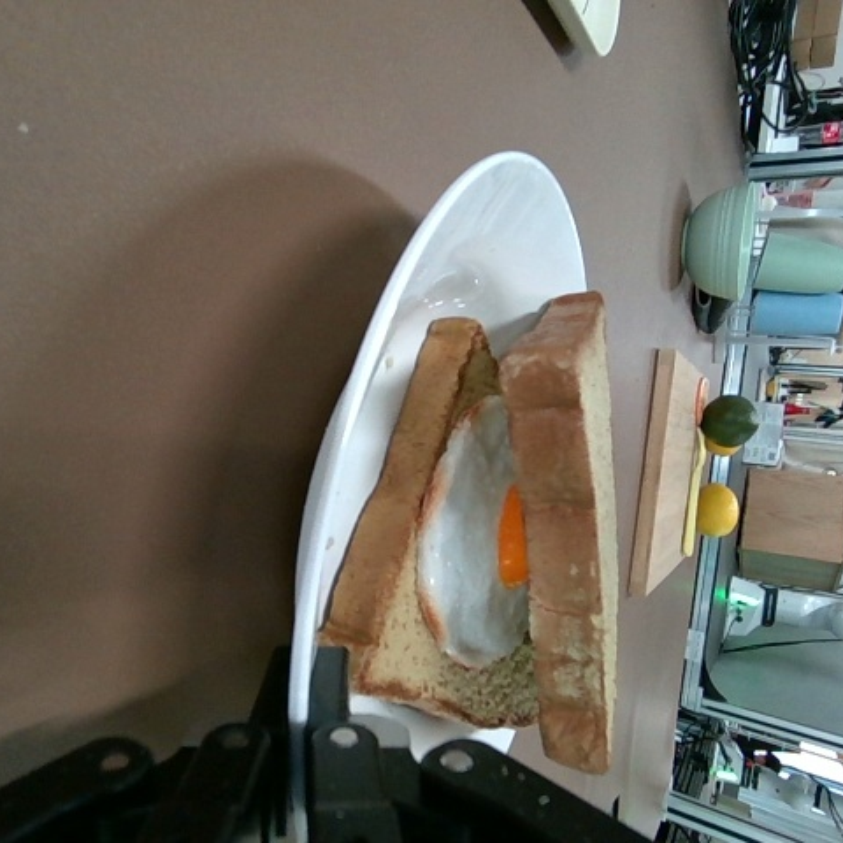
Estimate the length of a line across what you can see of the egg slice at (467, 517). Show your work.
True size ~ 7.1 cm
Endpoints: (460, 419), (479, 666)
Size in the image = sqrt((479 - 460)**2 + (666 - 419)**2) = 248 px
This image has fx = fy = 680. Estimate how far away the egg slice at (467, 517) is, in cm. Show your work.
Depth = focal length * true size / size in the image = 680 * 7.1 / 248 = 19.5 cm
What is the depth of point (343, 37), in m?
0.176
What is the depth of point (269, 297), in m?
0.161
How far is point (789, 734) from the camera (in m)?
1.800
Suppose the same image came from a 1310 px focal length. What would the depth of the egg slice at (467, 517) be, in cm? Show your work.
Depth = focal length * true size / size in the image = 1310 * 7.1 / 248 = 37.5 cm
